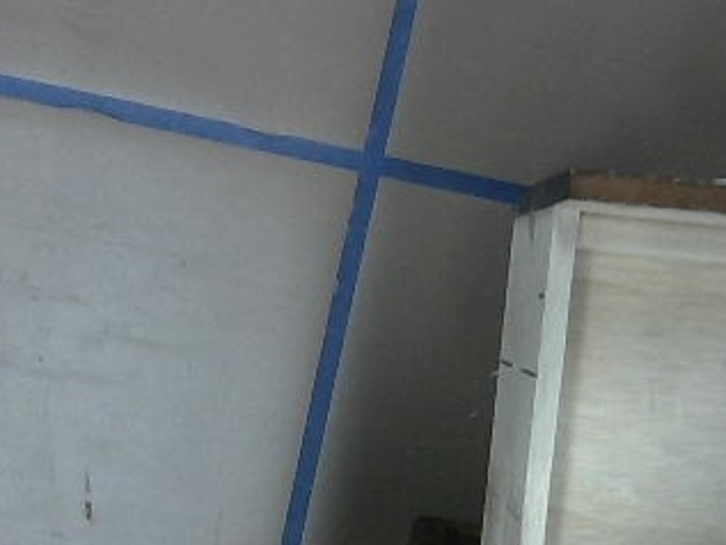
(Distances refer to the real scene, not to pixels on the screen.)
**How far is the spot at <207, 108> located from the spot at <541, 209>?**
~19.4 centimetres.

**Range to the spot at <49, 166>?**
~49.8 centimetres.

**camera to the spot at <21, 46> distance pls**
~49.2 centimetres.

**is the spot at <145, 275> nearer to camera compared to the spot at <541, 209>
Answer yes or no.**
No.

